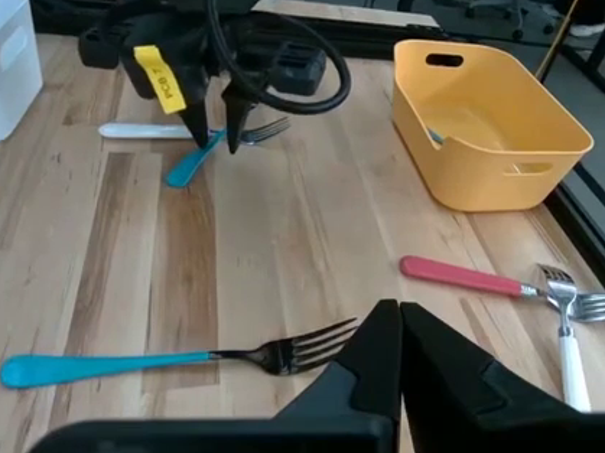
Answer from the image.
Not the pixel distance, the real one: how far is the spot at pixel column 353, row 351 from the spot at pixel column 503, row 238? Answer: 0.370m
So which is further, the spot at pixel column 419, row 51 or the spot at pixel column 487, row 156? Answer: The spot at pixel column 419, row 51
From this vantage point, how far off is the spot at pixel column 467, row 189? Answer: 0.401m
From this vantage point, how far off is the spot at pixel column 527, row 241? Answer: 0.404m
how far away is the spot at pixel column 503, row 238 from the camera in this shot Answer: 0.404m
